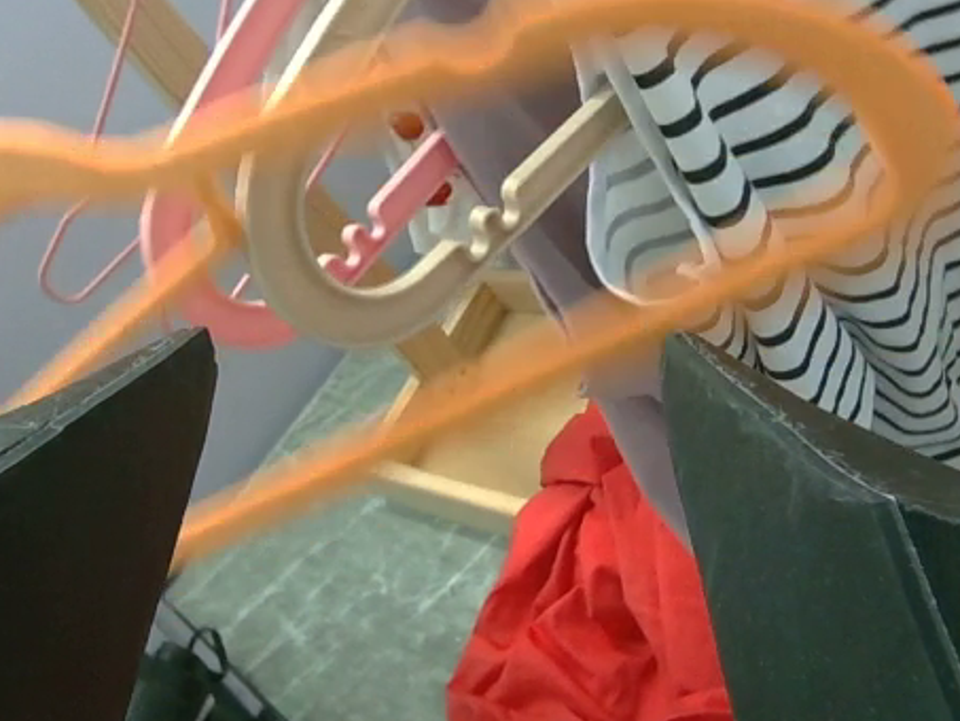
right of the claw: the red garment near (588,664)?
(A) Yes (B) No
A
how far the striped garment near (946,336) from gripper fingers
(A) 24.1 cm (B) 40.0 cm (C) 14.5 cm (D) 8.7 cm
B
Depth of the red garment near (588,664) from the viewer?
(A) 86.6 cm (B) 51.6 cm (C) 18.4 cm (D) 30.8 cm
B
